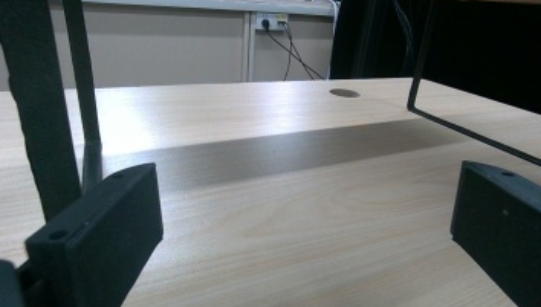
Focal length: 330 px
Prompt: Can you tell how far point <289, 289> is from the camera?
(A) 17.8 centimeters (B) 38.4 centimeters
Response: (A)

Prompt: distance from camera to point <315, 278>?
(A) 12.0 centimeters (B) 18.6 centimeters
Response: (B)

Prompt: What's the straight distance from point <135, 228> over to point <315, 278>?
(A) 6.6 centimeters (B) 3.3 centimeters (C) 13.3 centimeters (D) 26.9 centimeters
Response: (C)

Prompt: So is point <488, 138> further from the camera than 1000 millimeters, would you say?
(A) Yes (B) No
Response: (B)

